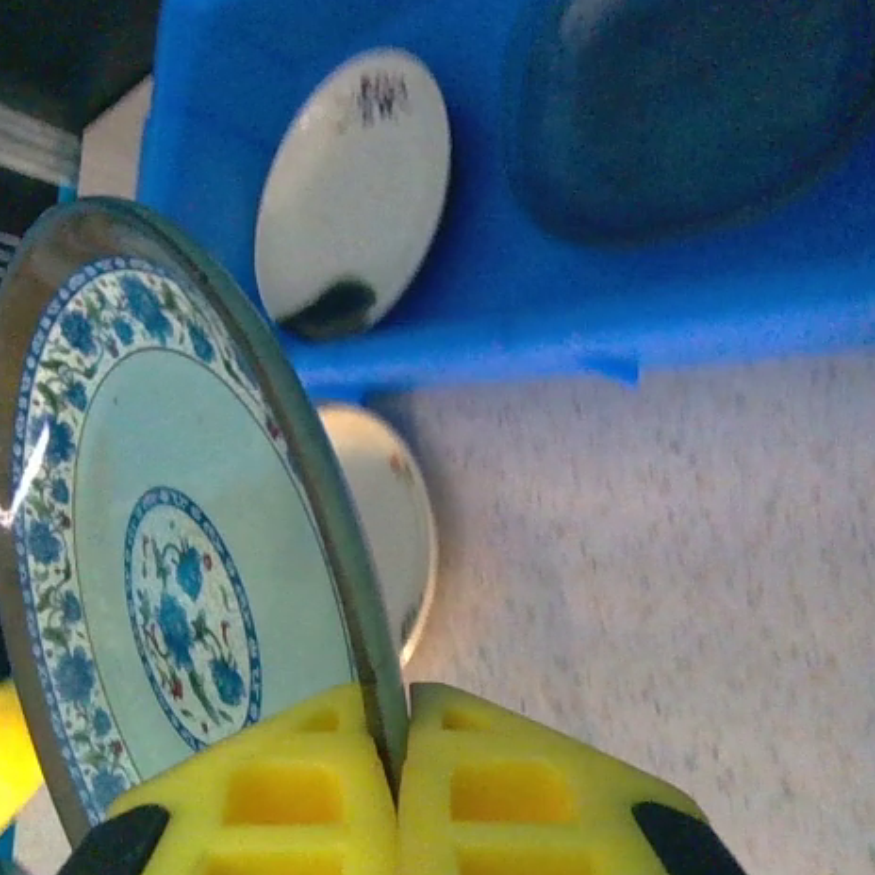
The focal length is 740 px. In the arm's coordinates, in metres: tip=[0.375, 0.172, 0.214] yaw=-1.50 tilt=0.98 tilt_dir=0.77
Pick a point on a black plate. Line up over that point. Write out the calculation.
Black plate: pixel (687, 102)
Going straight down, the gripper lands at: (833, 656)
Error right in the image ≈ -0.018 m
Error up in the image ≈ 0.201 m
Image right, in the arm's axes = (cos(yaw), sin(yaw)) = (cos(-1.50), sin(-1.50)) = (0.071, -0.997)
Image up, in the arm's axes = (-sin(yaw), cos(yaw)) = (0.997, 0.071)
Move = error right × image right + error up × image up = -0.018 × (0.071, -0.997) + 0.201 × (0.997, 0.071) = (0.199, 0.032) m
New position = tip + move = (0.375, 0.172) + (0.199, 0.032) = (0.574, 0.204) m
Length of the move = √(0.199² + 0.032²) = 0.202 m
Lined up already (within 0.02 m)? 0.202 ≥ 0.02, so no
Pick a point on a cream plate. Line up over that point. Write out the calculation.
Cream plate: pixel (355, 189)
Going straight down, the gripper lands at: (833, 656)
Error right in the image ≈ -0.192 m
Error up in the image ≈ 0.238 m
Image right, in the arm's axes = (cos(yaw), sin(yaw)) = (cos(-1.50), sin(-1.50)) = (0.071, -0.997)
Image up, in the arm's axes = (-sin(yaw), cos(yaw)) = (0.997, 0.071)
Move = error right × image right + error up × image up = -0.192 × (0.071, -0.997) + 0.238 × (0.997, 0.071) = (0.224, 0.208) m
New position = tip + move = (0.375, 0.172) + (0.224, 0.208) = (0.599, 0.380) m
Length of the move = √(0.224² + 0.208²) = 0.306 m
Lined up already (within 0.02 m)? 0.306 ≥ 0.02, so no
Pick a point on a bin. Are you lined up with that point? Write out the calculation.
Bin: pixel (574, 274)
Going straight down, the gripper lands at: (833, 656)
Error right in the image ≈ -0.075 m
Error up in the image ≈ 0.154 m
Image right, in the arm's axes = (cos(yaw), sin(yaw)) = (cos(-1.50), sin(-1.50)) = (0.071, -0.997)
Image up, in the arm's axes = (-sin(yaw), cos(yaw)) = (0.997, 0.071)
Move = error right × image right + error up × image up = -0.075 × (0.071, -0.997) + 0.154 × (0.997, 0.071) = (0.148, 0.086) m
New position = tip + move = (0.375, 0.172) + (0.148, 0.086) = (0.523, 0.258) m
Length of the move = √(0.148² + 0.086²) = 0.171 m
Lined up (within 0.02 m)? 0.171 ≥ 0.02, so no
